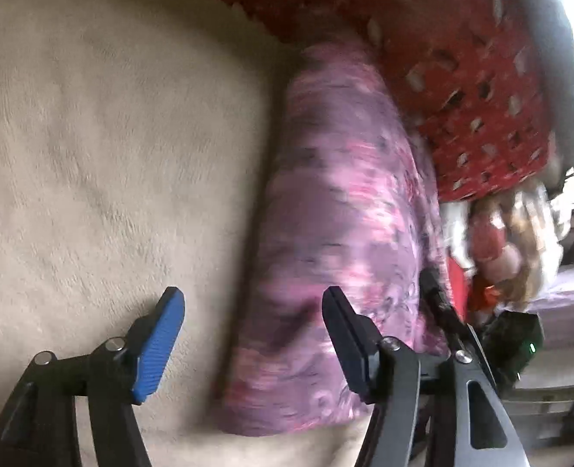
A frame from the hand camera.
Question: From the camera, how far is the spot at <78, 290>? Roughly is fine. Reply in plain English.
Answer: It's roughly 97 millimeters from the lens.

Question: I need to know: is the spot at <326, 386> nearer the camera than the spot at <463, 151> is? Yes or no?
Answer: Yes.

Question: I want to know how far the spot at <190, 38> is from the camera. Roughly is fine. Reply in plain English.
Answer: Close to 134 millimeters.

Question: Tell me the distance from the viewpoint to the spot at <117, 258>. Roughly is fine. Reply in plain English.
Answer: 112 millimeters, roughly.

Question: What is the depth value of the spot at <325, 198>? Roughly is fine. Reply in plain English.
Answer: Close to 143 millimeters.

